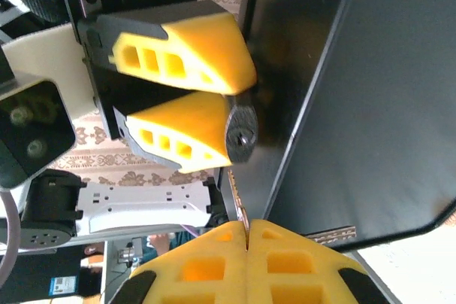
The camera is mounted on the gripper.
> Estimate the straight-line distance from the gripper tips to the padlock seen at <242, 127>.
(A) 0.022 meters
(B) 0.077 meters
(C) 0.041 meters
(C)
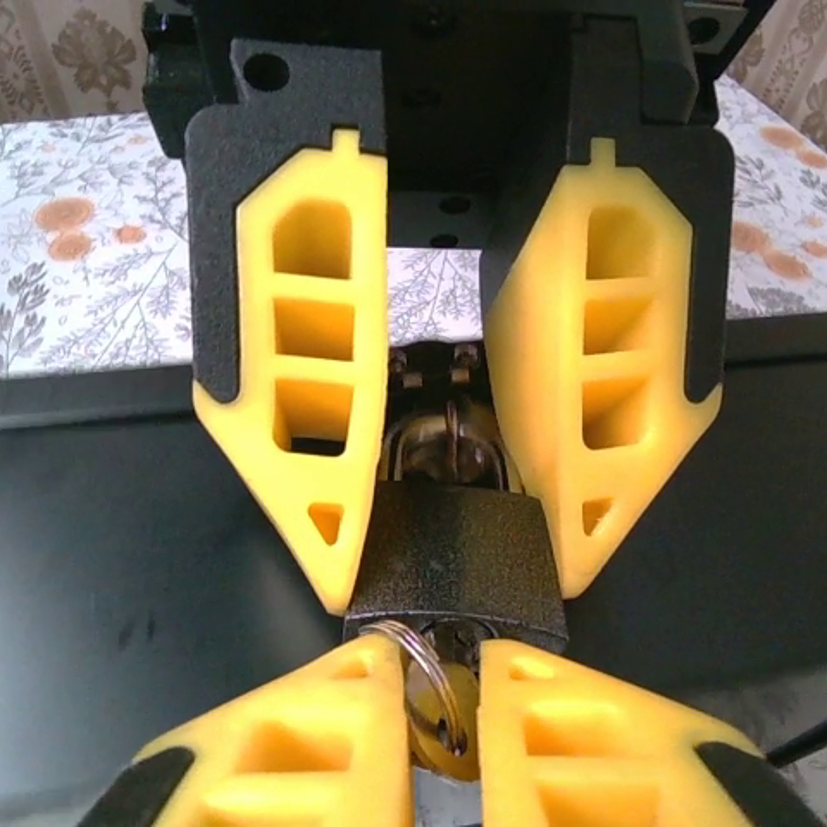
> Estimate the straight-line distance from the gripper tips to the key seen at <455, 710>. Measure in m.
0.008 meters.
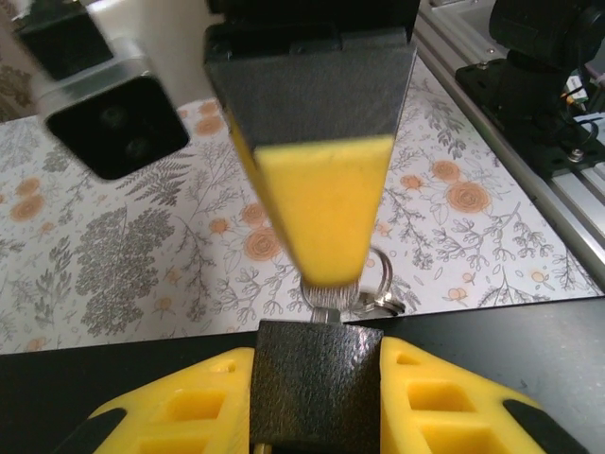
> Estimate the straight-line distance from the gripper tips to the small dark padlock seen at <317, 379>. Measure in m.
0.011 meters.
